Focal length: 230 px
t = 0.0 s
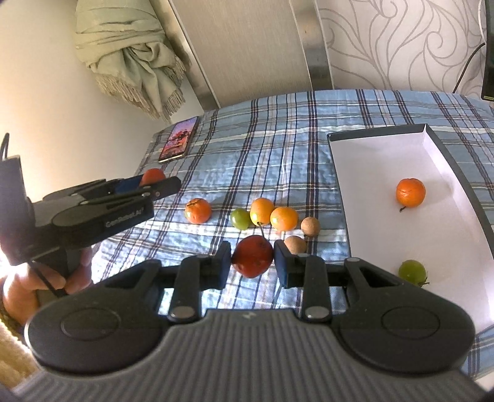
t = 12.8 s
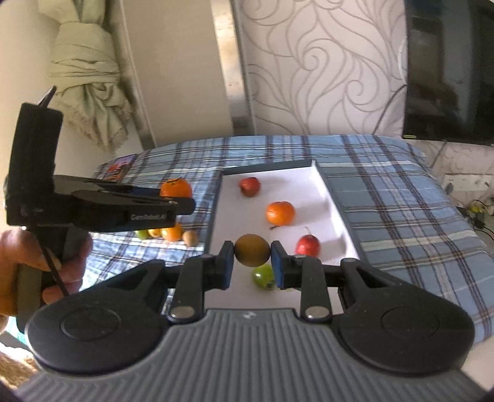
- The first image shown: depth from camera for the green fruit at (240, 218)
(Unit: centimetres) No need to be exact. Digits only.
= 30
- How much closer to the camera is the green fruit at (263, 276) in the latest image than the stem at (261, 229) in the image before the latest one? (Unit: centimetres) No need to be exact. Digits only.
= 6
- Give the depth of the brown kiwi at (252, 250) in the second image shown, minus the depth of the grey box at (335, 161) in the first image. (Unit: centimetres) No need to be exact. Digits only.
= -19
